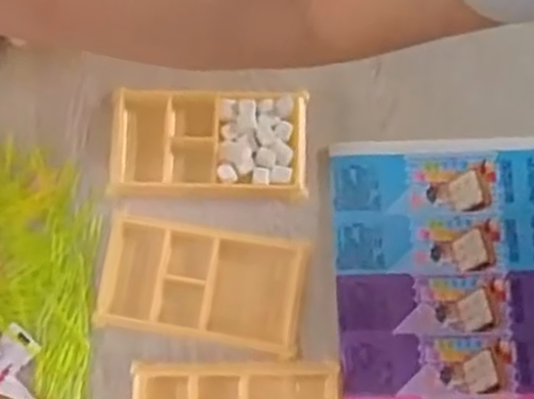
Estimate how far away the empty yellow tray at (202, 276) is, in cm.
46.6
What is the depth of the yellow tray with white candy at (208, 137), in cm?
48.9
